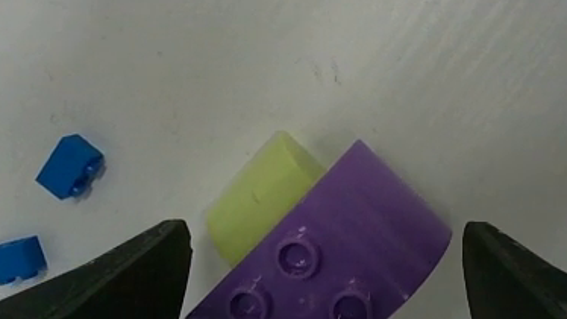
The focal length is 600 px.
The lateral offset of the chunky purple block at (358, 245) from the gripper fingertips is 0.6 centimetres to the right.
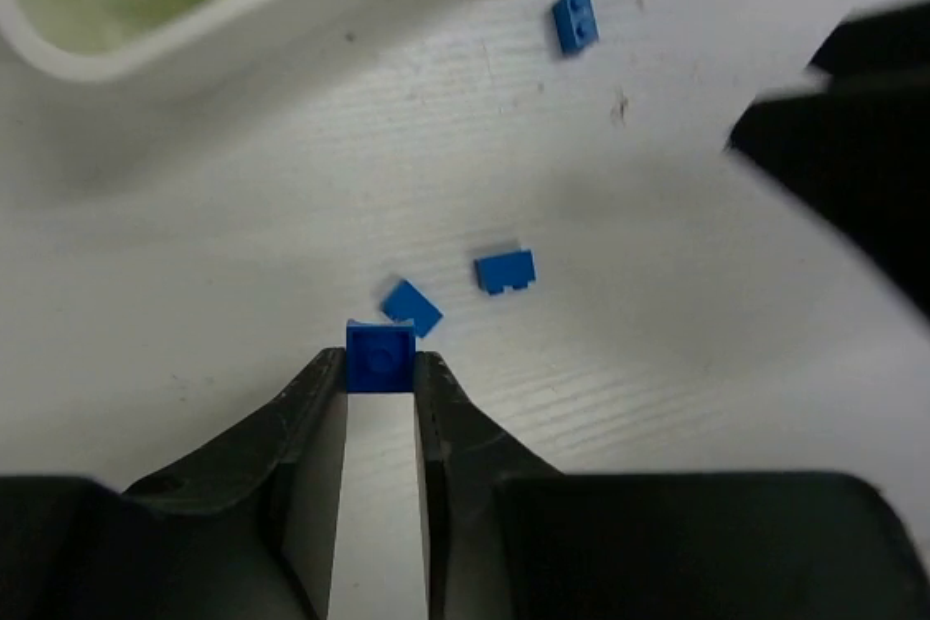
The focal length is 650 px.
The lateral offset of the small blue brick at (406, 305) from the gripper fingertips is 0.3 centimetres to the right.
